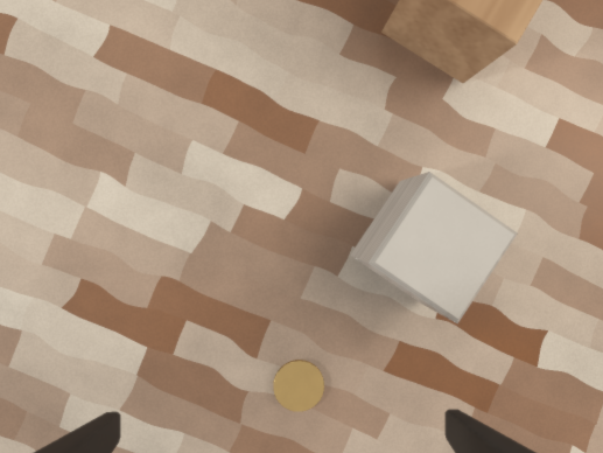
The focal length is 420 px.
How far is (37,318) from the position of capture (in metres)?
0.16

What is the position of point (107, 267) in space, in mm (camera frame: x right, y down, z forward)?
(-76, 16, 165)

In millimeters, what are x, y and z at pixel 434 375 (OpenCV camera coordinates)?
(54, 61, 173)

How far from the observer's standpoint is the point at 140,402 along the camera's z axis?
166mm

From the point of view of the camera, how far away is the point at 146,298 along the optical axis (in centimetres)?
16.6

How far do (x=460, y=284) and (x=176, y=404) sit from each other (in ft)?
0.38

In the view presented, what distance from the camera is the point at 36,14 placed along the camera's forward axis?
6.37 inches

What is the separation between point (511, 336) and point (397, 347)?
0.05 meters

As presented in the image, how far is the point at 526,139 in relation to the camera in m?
0.17

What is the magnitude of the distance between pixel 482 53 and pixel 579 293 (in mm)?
106

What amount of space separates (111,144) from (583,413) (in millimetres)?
221

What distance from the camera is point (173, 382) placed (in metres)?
0.17

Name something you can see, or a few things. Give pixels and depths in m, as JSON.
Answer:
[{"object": "coin", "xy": [299, 385], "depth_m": 0.168}, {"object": "cube", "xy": [434, 244], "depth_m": 0.136}]

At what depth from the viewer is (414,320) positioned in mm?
172

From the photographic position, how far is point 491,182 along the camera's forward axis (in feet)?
0.57
